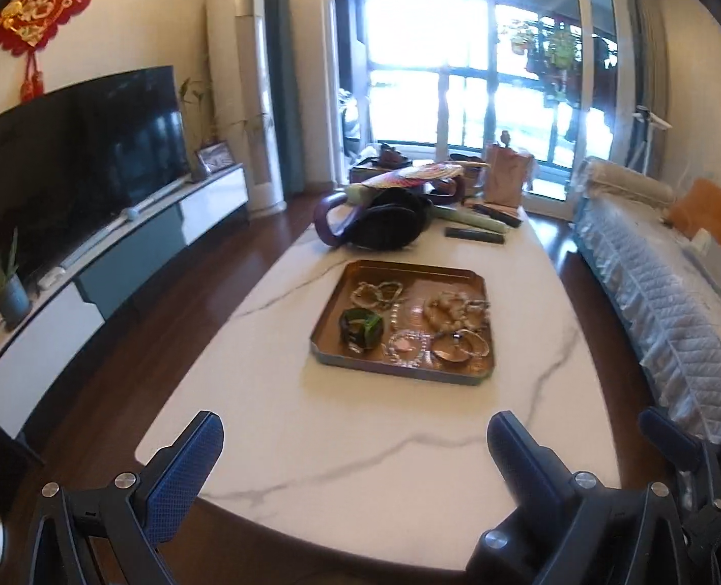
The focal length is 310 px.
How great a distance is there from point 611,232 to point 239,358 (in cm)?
153.1

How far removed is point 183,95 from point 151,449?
1748 millimetres

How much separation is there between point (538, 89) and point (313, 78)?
5.861 ft

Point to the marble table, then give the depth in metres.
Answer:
(378, 459), 0.296 metres

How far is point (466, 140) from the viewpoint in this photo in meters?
2.568

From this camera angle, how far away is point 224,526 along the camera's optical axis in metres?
0.547

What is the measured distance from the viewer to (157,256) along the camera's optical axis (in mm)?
1147

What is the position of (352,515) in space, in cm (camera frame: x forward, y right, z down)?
(24.4, -0.6, 21.3)

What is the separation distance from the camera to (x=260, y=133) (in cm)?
168.7

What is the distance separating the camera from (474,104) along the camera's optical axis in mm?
2323

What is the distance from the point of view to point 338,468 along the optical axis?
0.287m

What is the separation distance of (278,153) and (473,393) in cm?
199.9

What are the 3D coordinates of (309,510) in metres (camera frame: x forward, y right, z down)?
(0.248, -0.050, 0.211)

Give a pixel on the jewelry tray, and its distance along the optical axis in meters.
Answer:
[403, 370], 0.381 meters

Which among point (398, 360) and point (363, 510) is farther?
point (398, 360)

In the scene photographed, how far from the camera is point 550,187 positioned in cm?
217.2

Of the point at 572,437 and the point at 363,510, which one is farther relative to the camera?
the point at 572,437

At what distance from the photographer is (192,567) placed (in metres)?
0.436

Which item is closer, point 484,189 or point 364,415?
point 364,415
